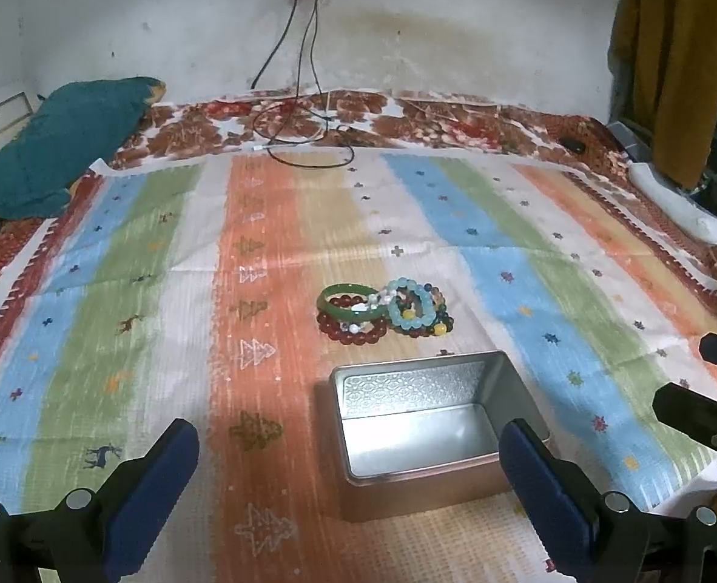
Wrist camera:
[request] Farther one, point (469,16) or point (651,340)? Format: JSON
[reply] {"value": "point (469,16)"}
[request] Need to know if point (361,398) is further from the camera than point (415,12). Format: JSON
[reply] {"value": false}
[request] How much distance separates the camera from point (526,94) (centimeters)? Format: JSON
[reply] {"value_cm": 110.3}
